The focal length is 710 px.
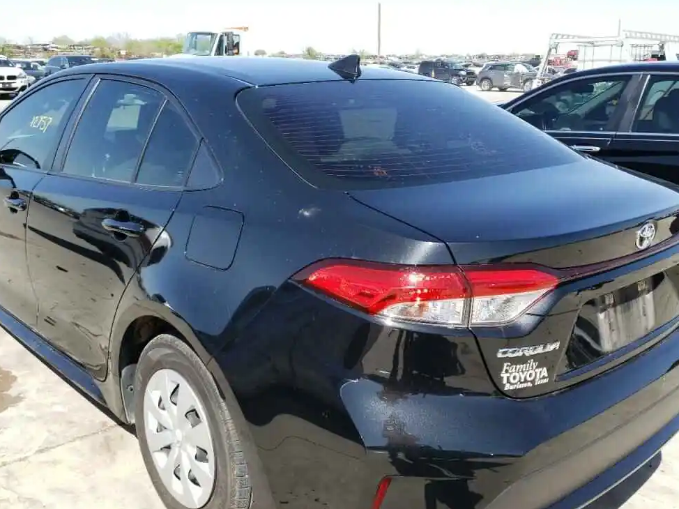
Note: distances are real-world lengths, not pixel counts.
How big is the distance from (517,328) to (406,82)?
169 centimetres

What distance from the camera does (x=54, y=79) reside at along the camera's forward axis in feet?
11.9

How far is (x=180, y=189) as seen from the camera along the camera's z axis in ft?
8.38

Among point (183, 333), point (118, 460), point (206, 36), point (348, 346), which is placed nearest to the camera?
point (348, 346)

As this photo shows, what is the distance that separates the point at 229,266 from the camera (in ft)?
7.31

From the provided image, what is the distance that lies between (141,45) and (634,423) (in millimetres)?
74560

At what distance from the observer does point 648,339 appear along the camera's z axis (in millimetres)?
2435

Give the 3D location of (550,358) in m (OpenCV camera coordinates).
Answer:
(0.59, 0.29, 2.03)

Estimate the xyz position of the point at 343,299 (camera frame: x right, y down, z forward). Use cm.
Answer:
(1, 12, 197)

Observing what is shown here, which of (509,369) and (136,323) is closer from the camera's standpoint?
(509,369)

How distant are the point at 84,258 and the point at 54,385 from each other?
1218 mm

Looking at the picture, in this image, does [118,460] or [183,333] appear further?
[118,460]

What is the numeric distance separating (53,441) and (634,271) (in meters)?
2.58

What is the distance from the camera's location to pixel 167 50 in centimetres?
6768

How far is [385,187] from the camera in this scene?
89.3 inches

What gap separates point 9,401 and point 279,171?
2220 millimetres

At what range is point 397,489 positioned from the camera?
1.91m

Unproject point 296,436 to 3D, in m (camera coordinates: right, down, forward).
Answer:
(-0.12, 0.52, 2.05)

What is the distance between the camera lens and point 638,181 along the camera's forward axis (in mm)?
2714

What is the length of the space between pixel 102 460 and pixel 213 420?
3.52ft

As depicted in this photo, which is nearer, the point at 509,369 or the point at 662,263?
the point at 509,369

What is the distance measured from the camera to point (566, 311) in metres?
2.04

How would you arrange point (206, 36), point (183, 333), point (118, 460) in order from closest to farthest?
point (183, 333), point (118, 460), point (206, 36)
